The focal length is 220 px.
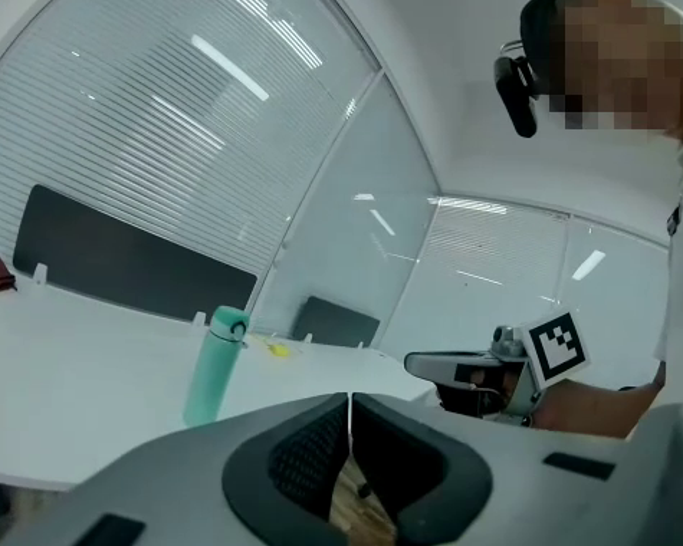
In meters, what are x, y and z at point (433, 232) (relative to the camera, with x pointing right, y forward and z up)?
(0.845, 1.899, 0.388)

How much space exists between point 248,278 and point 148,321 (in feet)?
1.232

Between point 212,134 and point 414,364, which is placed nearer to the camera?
point 414,364

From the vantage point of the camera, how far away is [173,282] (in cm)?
60.6

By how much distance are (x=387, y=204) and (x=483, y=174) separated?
1.212m

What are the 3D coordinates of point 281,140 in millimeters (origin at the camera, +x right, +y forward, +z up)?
(-242, 791, 533)

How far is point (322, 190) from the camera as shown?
0.999 meters

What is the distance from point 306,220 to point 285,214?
11.5 cm

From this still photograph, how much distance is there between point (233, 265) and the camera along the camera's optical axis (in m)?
0.783

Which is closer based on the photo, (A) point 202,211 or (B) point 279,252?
(A) point 202,211

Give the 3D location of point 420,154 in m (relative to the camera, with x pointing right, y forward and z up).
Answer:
(0.612, 1.554, 0.947)

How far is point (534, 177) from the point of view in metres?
1.478

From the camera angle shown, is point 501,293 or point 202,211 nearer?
point 202,211

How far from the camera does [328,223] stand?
107.7cm

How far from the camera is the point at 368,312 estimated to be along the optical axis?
1537 millimetres

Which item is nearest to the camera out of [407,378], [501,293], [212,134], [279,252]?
[212,134]

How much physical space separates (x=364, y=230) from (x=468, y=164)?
1.528 meters

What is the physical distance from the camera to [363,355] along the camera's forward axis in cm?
138.4

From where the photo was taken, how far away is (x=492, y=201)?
1.658 metres

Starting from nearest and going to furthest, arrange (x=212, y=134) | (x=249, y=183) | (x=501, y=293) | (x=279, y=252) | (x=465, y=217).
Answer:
(x=212, y=134) → (x=249, y=183) → (x=279, y=252) → (x=501, y=293) → (x=465, y=217)

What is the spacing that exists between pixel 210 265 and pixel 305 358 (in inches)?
21.34

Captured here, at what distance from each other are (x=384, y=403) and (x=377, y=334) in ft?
5.635

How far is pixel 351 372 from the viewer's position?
951 millimetres
